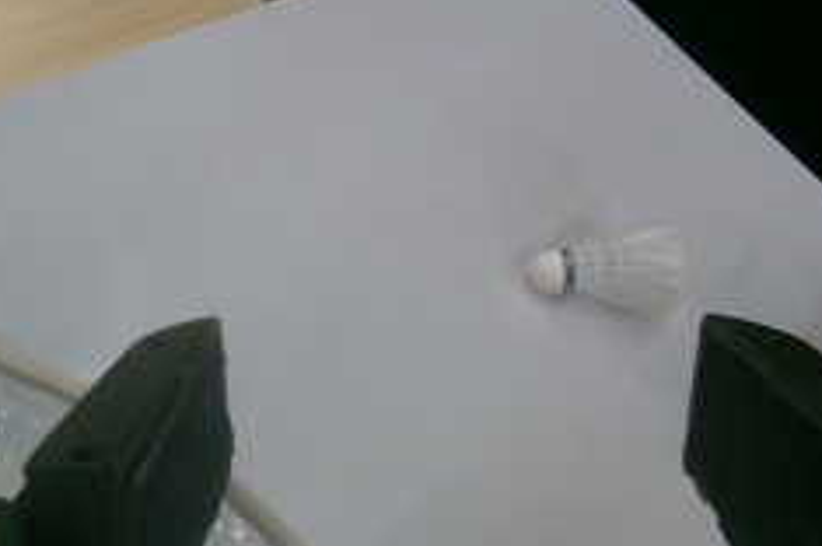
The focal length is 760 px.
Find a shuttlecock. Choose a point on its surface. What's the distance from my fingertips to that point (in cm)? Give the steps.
Where the fingertips would meet: pixel (450, 372), depth ~ 11.4 cm
Shuttlecock: pixel (606, 271), depth ~ 43.0 cm
Forward = object depth - fingertip depth = 43.0 - 11.4 = 31.6 cm
Right of the fingertips ~ 11.6 cm
Down from the fingertips ~ -3.7 cm
Straight-line distance = sqrt(forward**2 + right**2 + down**2) = sqrt(31.6**2 + 11.6**2 + (-3.7)**2) = 33.9 cm
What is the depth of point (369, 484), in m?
0.36
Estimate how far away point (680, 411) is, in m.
0.44
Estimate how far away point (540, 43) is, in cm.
55.1
